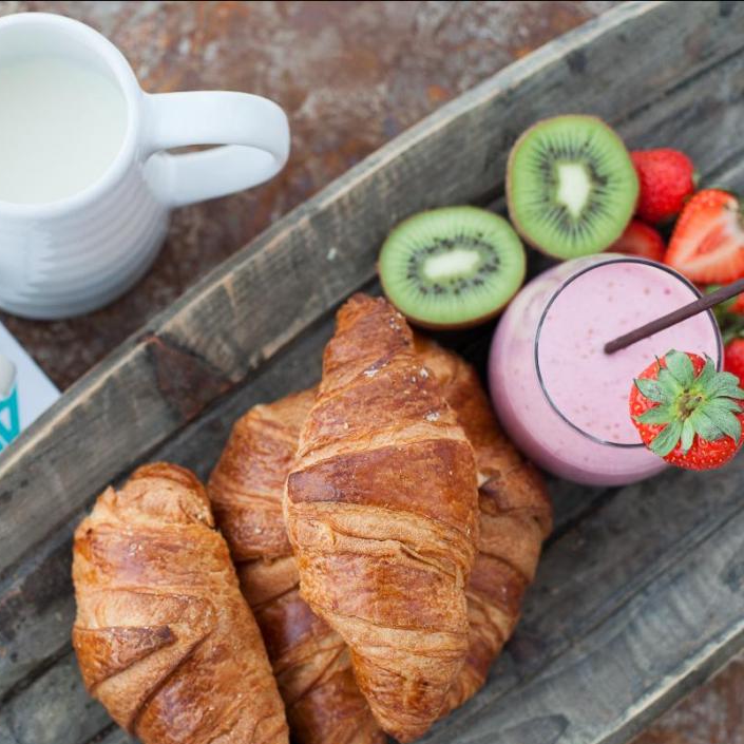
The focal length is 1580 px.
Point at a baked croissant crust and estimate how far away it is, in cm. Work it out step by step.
Position in the image: (385, 518)
Edges: (359, 294), (408, 739)
Apparent size = √((408 - 359)² + (739 - 294)²) = 448 px
Real size ≈ 13.4 cm
Distance from the camera = focal length · real size / apparent size = 1580 · 13.4 / 448 = 47.3 cm
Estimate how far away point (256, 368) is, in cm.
54.9
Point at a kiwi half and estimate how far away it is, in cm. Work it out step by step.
Position in the image: (452, 267)
Edges: (379, 275), (526, 256)
Apparent size = √((526 - 379)² + (275 - 256)²) = 148 px
Real size ≈ 5.1 cm
Distance from the camera = focal length · real size / apparent size = 1580 · 5.1 / 148 = 54.4 cm
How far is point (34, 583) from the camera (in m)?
0.529
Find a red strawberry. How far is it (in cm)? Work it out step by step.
Position in the image: (662, 183)
Edges: (657, 222), (666, 148)
Apparent size = √((666 - 657)² + (222 - 148)²) = 75 px
Real size ≈ 2.6 cm
Distance from the camera = focal length · real size / apparent size = 1580 · 2.6 / 75 = 54.8 cm
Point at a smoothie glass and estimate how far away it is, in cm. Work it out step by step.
Position in the image: (576, 364)
Edges: (541, 465), (635, 259)
Apparent size = √((635 - 541)² + (465 - 259)²) = 226 px
Real size ≈ 7.3 cm
Distance from the camera = focal length · real size / apparent size = 1580 · 7.3 / 226 = 51.0 cm
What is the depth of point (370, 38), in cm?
61.2
